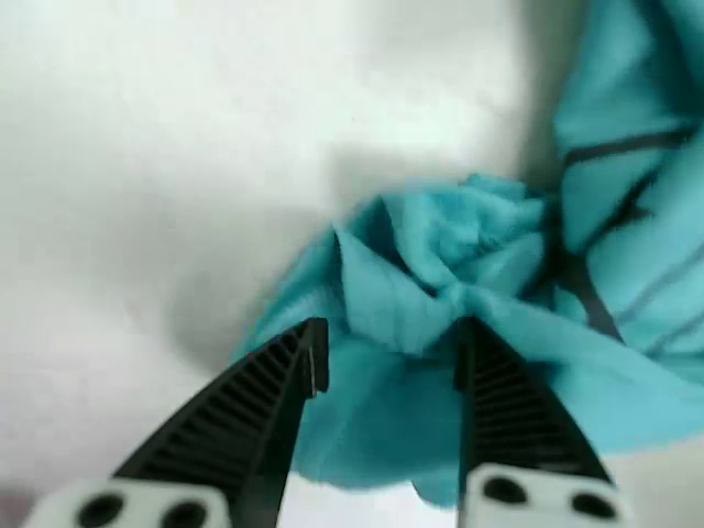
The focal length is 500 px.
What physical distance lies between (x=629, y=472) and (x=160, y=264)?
0.684ft

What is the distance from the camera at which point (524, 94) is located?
131 mm

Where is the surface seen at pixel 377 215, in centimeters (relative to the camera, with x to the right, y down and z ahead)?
(0.8, -1.4, 14.3)

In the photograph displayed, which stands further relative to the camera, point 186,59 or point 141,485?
point 186,59

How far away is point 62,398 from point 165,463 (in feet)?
0.418

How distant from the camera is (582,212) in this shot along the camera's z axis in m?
0.130

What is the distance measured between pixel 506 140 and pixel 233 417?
10.0 centimetres

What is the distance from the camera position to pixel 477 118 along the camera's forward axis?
13.4 cm

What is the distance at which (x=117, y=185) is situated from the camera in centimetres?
14.1

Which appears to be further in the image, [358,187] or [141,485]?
[358,187]

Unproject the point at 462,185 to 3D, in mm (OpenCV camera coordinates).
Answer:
(31, -22, 139)

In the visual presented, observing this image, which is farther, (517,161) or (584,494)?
(517,161)

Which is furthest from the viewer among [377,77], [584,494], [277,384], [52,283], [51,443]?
[51,443]

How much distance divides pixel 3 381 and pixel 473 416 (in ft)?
0.560

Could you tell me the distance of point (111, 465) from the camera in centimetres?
20.4

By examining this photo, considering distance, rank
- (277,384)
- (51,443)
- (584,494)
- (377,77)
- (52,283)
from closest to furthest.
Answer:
(584,494)
(277,384)
(377,77)
(52,283)
(51,443)

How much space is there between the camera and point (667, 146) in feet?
0.389

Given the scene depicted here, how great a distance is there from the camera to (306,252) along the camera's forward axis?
0.487ft

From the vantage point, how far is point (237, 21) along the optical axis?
0.120m

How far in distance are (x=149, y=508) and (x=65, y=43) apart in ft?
0.360

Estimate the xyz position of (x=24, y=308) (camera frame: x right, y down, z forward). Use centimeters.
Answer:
(-10.6, 1.4, 16.2)

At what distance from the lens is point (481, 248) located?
5.44 inches

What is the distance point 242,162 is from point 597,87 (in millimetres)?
94
